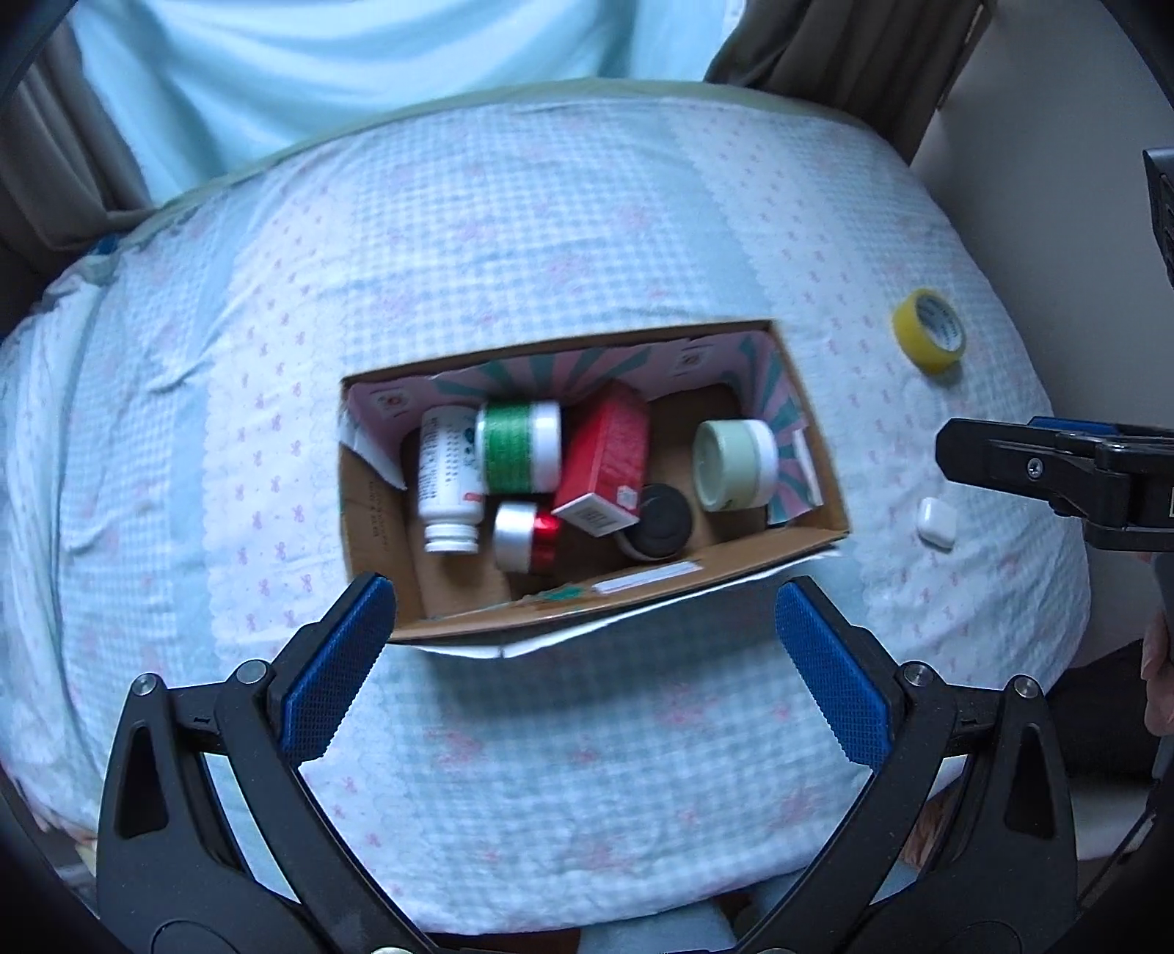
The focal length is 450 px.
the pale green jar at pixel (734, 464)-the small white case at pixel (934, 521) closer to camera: The pale green jar.
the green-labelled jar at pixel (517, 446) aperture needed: 0.054 m.
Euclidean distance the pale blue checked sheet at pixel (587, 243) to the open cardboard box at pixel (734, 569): 0.325 m.
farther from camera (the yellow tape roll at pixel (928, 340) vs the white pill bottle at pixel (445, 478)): The yellow tape roll.
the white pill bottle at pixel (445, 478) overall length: 0.100 m.
